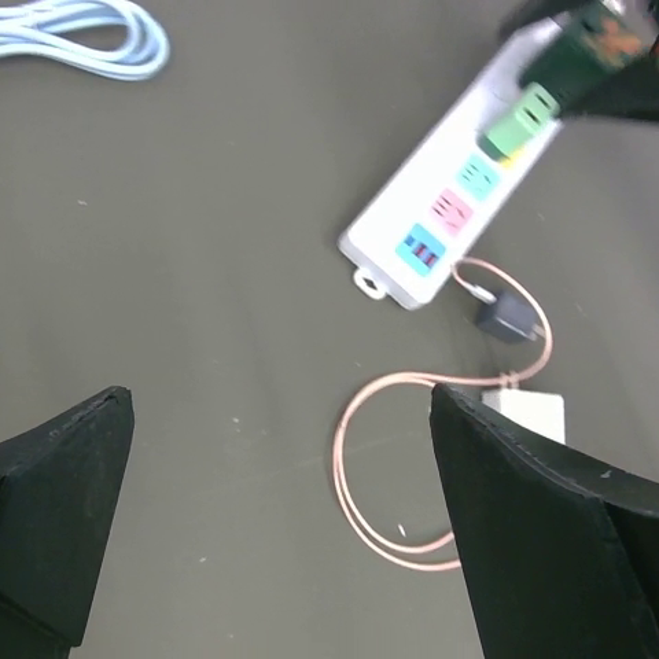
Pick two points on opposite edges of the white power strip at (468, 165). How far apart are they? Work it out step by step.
Actual size ~ 8.0 cm
Endpoints: (431, 133), (507, 198)
Size in the image = sqrt((507 - 431)**2 + (198 - 133)**2) = 100 px
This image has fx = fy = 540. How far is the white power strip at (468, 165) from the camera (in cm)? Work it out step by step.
Depth = focal length * actual size / size in the image = 540 * 8.0 / 100 = 43.2 cm
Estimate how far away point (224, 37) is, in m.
0.435
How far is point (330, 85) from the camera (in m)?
0.447
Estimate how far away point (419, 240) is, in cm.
40.0
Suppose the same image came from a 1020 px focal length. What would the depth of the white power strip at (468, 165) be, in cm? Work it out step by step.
Depth = focal length * actual size / size in the image = 1020 * 8.0 / 100 = 81.6 cm
